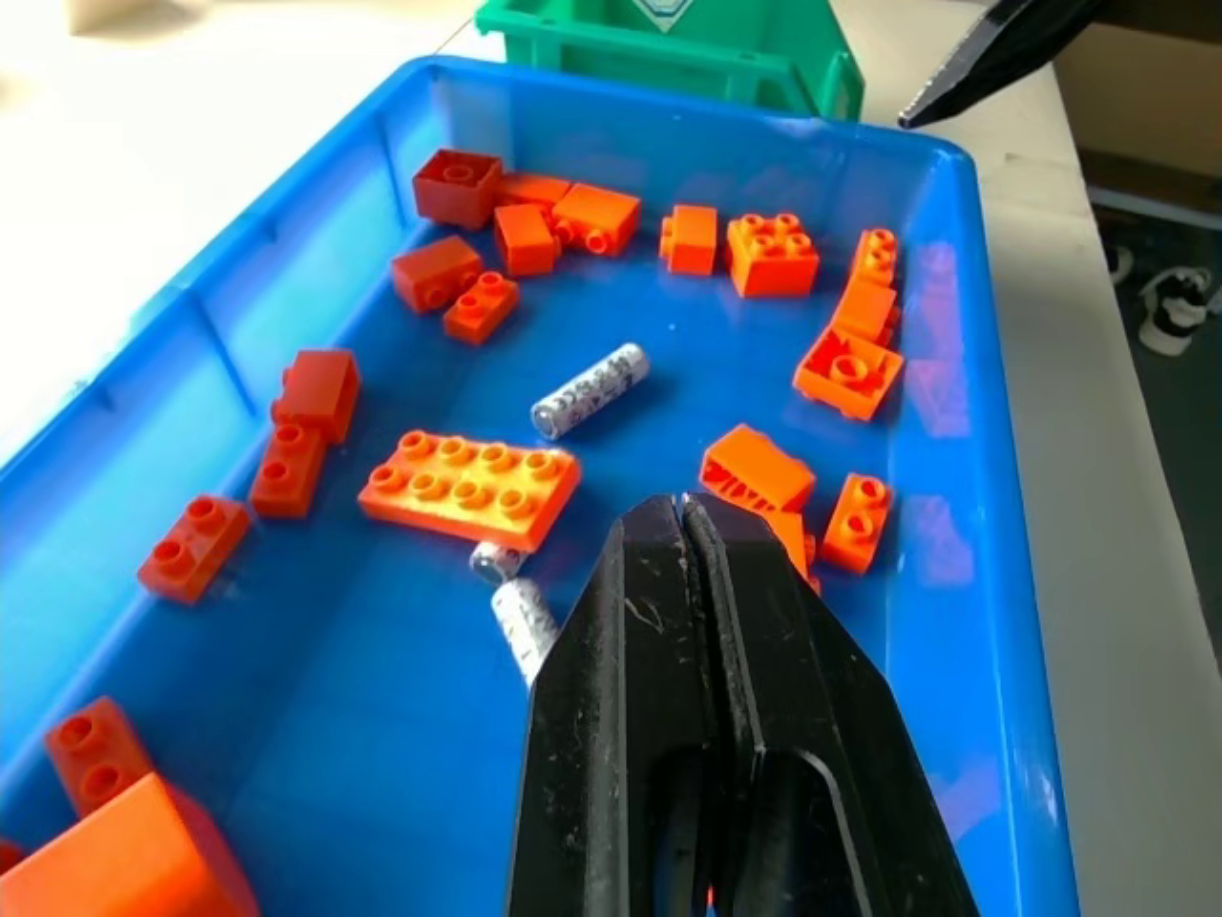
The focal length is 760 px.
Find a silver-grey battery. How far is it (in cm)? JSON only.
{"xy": [583, 396], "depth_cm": 24.6}
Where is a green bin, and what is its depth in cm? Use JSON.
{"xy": [621, 48], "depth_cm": 29.8}
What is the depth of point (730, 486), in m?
0.230
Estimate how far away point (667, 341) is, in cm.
28.1
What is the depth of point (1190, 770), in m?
0.192
